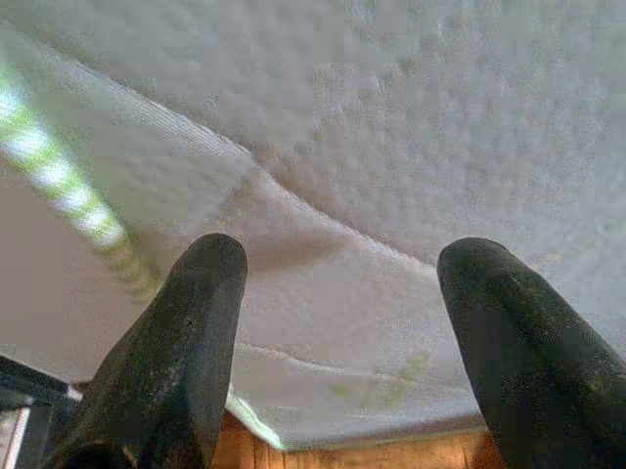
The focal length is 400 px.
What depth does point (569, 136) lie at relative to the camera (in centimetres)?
10.0

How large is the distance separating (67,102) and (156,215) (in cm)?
3.9

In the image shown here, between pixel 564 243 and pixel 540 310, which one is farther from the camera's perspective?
pixel 564 243

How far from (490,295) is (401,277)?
0.071m

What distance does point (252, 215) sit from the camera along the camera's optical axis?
4.57 inches

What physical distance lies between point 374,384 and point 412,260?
0.160 meters

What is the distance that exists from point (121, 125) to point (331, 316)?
0.113m

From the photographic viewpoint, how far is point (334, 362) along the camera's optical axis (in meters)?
0.223

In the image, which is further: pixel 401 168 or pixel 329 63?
pixel 401 168

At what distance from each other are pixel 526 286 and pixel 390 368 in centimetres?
18.2

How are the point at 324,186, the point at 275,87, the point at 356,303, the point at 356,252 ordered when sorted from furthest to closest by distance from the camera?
1. the point at 356,303
2. the point at 356,252
3. the point at 324,186
4. the point at 275,87

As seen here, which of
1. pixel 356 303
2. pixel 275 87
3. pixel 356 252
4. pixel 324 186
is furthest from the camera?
pixel 356 303

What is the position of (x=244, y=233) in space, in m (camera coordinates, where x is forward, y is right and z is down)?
(0.123, -0.022, -0.001)

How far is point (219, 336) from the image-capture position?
7.5 cm

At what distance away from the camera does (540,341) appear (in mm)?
63

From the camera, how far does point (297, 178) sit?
0.348 feet

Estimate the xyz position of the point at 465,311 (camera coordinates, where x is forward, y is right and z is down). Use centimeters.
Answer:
(8.9, 3.4, 1.7)

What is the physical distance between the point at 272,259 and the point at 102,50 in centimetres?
7.6

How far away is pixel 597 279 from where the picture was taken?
0.162 meters

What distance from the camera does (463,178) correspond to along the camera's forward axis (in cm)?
10.9

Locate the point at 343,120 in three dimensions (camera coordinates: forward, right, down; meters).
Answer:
(0.094, 0.007, -0.027)

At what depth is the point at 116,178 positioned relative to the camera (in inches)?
4.23

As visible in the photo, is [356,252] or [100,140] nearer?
[100,140]
